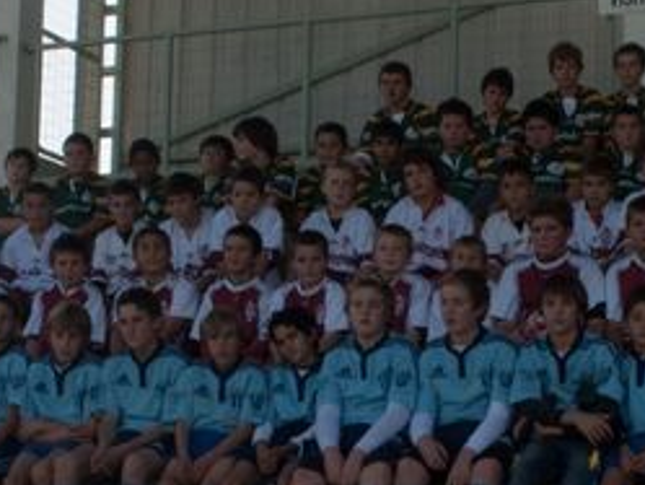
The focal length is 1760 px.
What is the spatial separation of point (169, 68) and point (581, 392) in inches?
287

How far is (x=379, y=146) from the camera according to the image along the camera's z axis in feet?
34.4

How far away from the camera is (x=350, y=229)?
964 cm

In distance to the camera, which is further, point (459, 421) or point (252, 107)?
point (252, 107)

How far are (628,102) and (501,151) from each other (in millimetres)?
820

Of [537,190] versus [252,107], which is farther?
[252,107]

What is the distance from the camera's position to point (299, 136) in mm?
14733

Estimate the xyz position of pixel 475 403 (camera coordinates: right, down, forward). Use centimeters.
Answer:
(66, 69, 755)

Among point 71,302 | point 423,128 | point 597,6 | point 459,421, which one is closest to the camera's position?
point 459,421

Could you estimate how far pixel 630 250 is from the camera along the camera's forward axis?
8154 millimetres

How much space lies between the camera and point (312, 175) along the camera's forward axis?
11388 millimetres

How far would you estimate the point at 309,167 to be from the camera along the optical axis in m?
12.2

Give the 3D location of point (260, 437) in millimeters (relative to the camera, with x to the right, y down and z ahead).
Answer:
(-279, 870, 7885)

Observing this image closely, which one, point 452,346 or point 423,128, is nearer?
point 452,346

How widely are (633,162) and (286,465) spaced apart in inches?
124

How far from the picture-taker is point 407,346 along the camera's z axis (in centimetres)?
787

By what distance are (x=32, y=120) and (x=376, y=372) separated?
737cm

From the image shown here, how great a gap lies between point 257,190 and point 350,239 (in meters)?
0.62

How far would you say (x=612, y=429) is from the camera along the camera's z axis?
6948 mm

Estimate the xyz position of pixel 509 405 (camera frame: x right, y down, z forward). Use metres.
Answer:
(0.78, 0.68, 7.33)

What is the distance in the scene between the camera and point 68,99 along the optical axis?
48.3 ft

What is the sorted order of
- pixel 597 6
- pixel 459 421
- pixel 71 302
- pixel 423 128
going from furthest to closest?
pixel 597 6 → pixel 423 128 → pixel 71 302 → pixel 459 421

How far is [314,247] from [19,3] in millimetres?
6576
